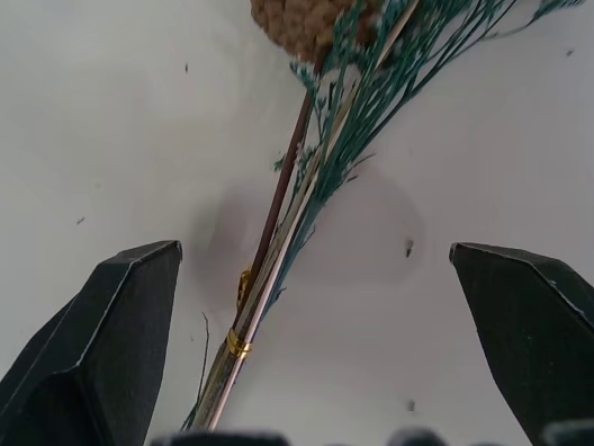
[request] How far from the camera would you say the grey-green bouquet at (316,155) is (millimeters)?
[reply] roughly 115 millimeters
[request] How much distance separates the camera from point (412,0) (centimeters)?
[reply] roughly 10.6 centimeters
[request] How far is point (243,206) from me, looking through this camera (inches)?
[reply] roughly 5.0 inches
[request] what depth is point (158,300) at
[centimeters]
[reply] roughly 8.8 centimeters
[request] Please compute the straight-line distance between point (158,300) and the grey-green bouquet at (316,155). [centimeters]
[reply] roughly 5.4 centimeters
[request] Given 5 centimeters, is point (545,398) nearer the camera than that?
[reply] no
